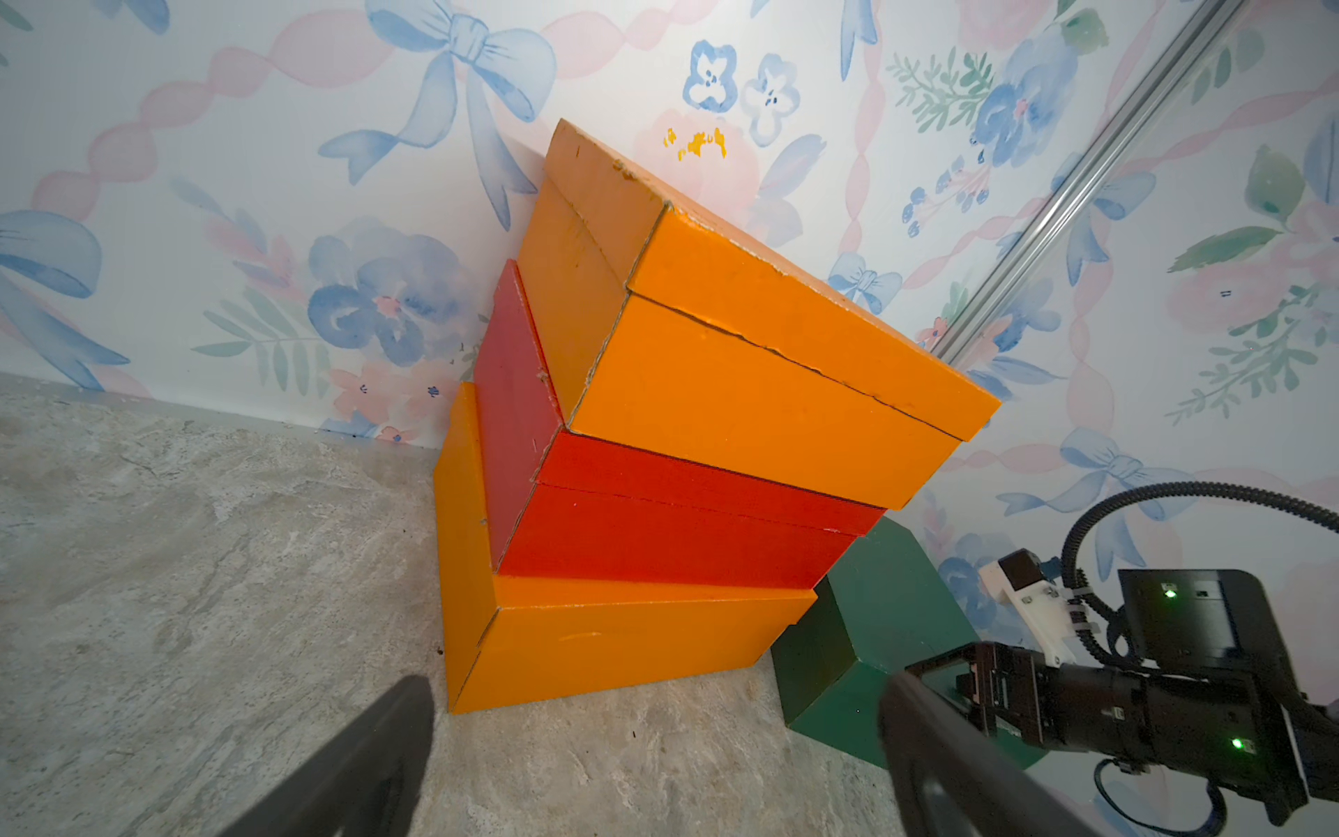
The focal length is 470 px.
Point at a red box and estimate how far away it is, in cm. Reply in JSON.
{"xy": [597, 510], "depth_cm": 29.9}
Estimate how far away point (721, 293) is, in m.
0.228
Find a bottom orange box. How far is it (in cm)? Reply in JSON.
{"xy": [541, 637], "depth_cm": 32.4}
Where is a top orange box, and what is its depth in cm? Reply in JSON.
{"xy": [713, 361], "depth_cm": 25.3}
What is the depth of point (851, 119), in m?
0.534
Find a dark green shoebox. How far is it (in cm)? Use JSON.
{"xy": [886, 617], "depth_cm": 50.2}
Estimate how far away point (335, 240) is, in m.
0.417
